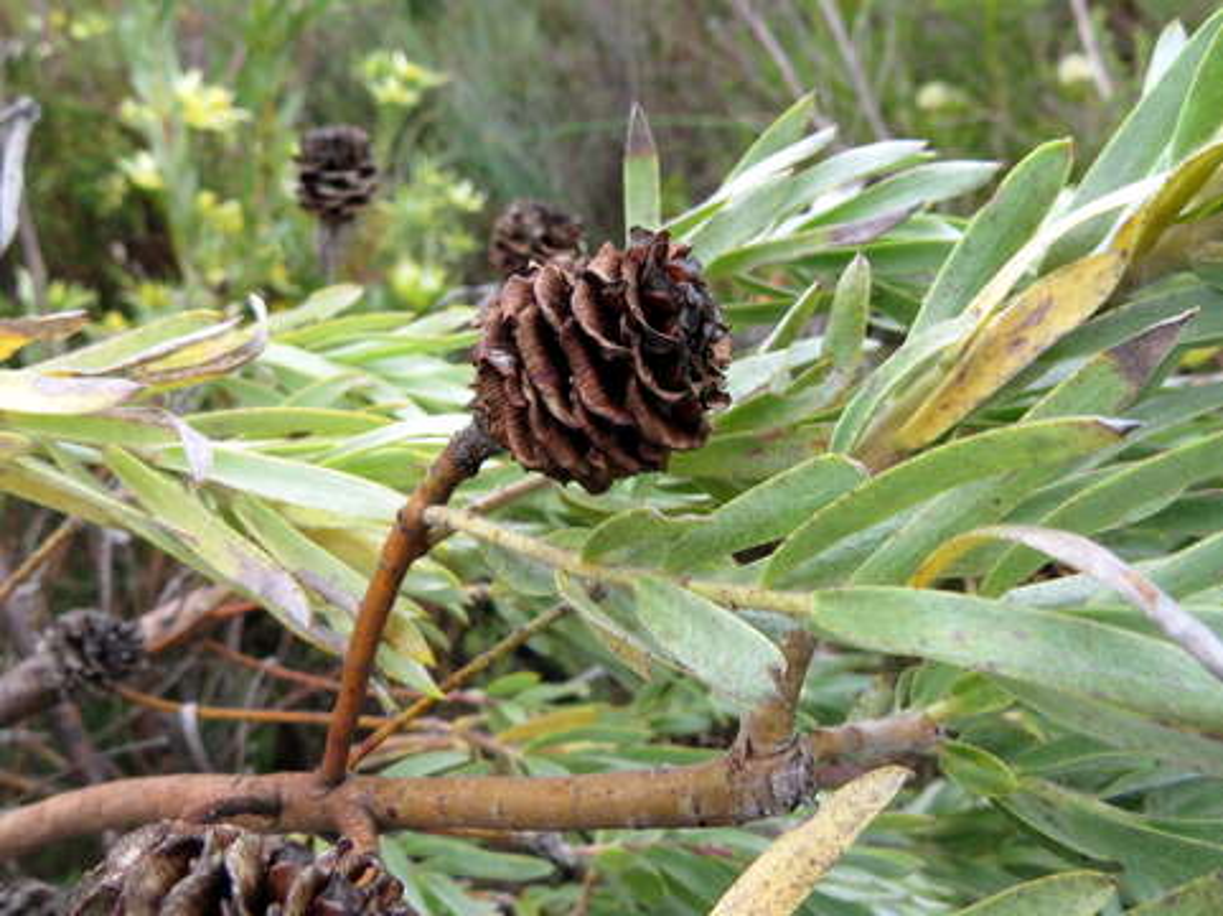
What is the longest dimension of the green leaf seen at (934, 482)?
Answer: 4.6 centimeters
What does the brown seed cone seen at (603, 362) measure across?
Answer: 3.1 centimeters
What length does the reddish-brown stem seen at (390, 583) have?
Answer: 5.4 centimeters
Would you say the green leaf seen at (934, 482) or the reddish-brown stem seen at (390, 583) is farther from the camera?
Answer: the reddish-brown stem
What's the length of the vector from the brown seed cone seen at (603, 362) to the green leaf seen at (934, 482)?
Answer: 5.0 centimeters
